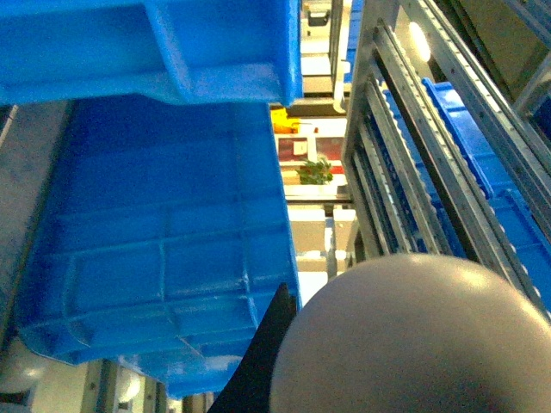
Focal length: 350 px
How much farther than the surface at (147,274) is the surface at (213,169) from the camera (millimetres)?
40mm
